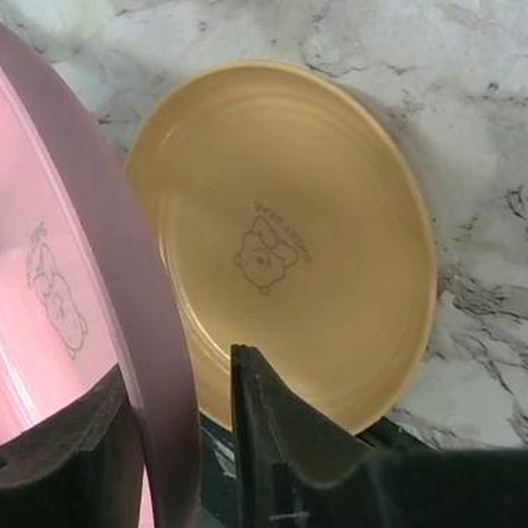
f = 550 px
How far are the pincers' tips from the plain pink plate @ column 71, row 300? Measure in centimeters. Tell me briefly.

The plain pink plate @ column 71, row 300 is 6.8 centimetres away.

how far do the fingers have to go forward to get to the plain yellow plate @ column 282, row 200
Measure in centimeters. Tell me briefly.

I'd say 13.7 centimetres.

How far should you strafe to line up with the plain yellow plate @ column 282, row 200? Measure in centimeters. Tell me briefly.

Approximately 4.1 centimetres to the right.

